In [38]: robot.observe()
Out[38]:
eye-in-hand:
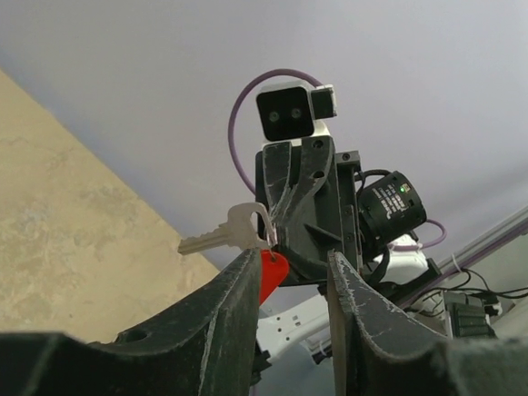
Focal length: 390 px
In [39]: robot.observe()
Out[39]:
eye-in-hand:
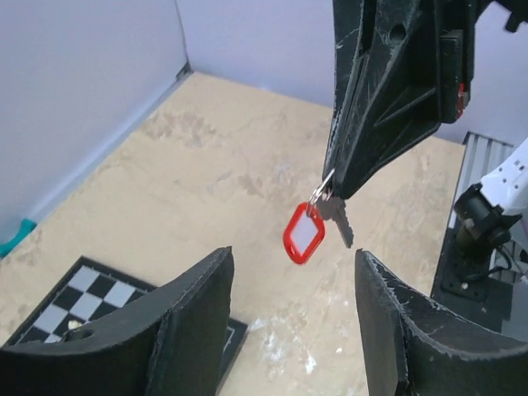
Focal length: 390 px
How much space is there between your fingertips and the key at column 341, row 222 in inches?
2.6 inches
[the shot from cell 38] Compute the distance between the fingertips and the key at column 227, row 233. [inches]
1.9 inches
